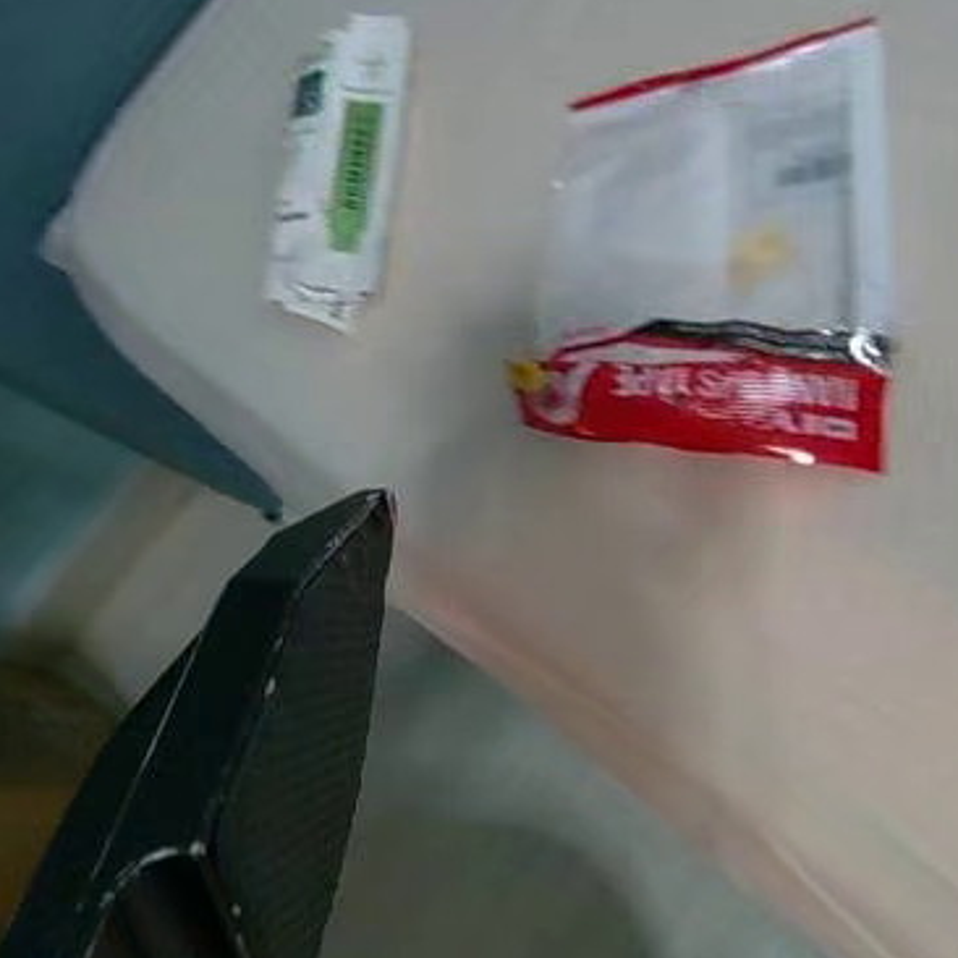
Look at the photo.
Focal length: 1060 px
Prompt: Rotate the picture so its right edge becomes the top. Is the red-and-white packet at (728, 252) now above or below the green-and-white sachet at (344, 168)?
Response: above

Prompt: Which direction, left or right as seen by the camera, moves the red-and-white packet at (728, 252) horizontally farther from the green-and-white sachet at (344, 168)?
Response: right

